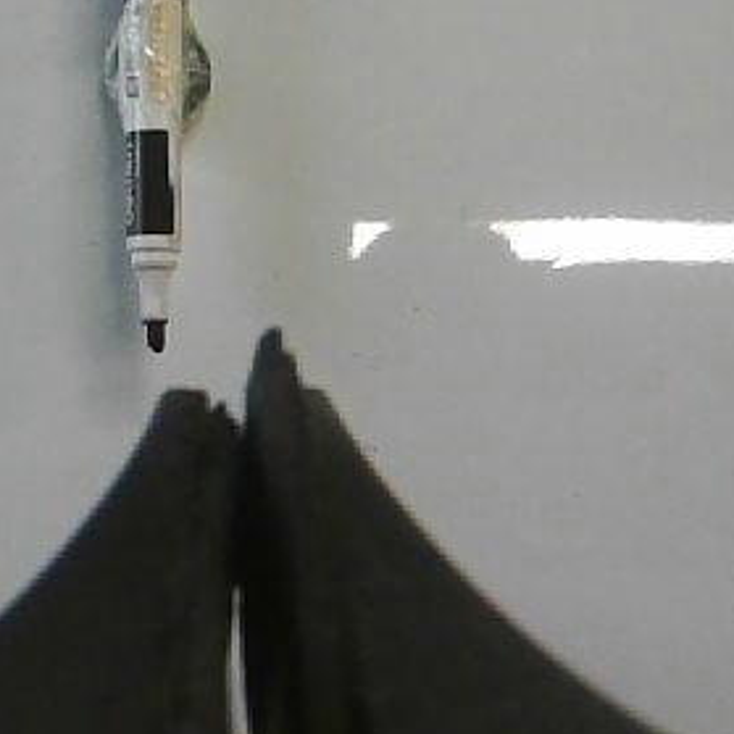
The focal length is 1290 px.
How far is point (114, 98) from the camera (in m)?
0.368
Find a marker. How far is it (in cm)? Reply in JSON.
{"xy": [156, 59], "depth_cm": 34.9}
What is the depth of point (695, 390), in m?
0.358
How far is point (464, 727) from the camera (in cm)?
6.8
